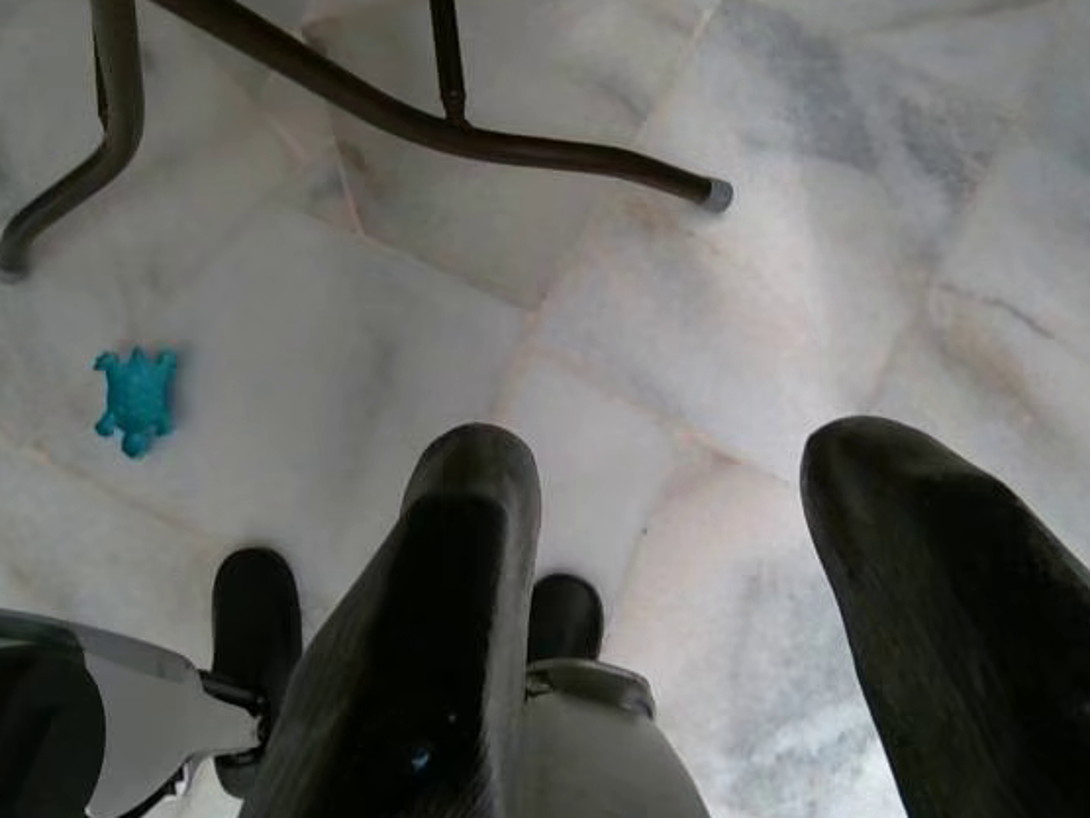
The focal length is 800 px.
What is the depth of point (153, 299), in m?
0.672
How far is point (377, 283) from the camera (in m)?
0.666
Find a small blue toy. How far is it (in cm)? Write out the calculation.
Position in the image: (136, 397)
Edge pixels: (135, 348), (135, 458)
Size in pixels = 458 - 348 = 110 px
True size: about 9.1 cm
Distance = focal length * true size / size in pixels = 800 * 9.1 / 110 = 66.2 cm
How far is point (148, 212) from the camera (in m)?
0.682
